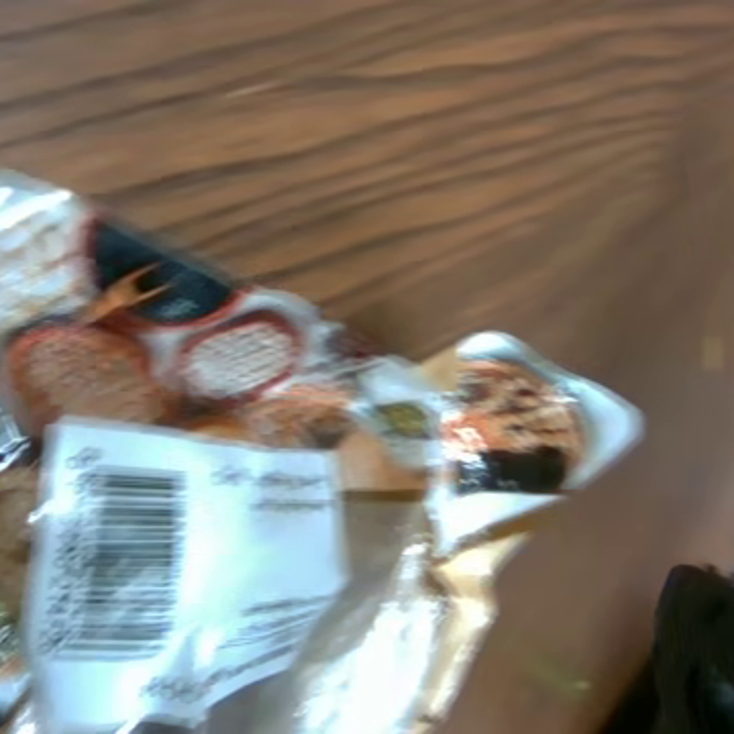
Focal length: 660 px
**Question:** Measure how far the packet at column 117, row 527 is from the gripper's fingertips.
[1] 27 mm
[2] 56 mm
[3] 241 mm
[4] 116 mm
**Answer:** 1

